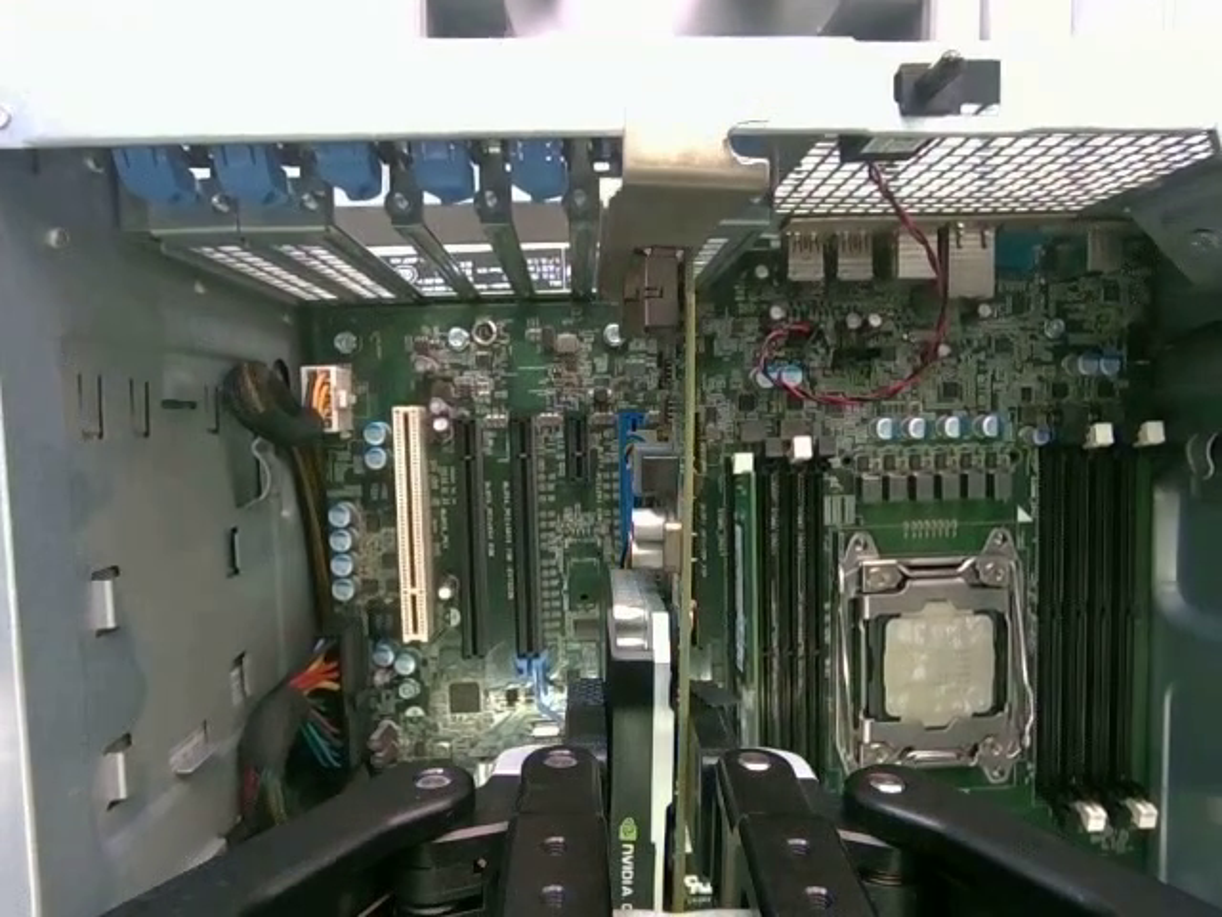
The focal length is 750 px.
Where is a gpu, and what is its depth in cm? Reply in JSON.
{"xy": [642, 640], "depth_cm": 13.0}
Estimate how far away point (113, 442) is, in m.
0.168
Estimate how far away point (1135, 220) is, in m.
0.260
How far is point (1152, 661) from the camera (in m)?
0.297
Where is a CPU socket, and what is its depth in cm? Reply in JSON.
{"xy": [936, 660], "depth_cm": 28.8}
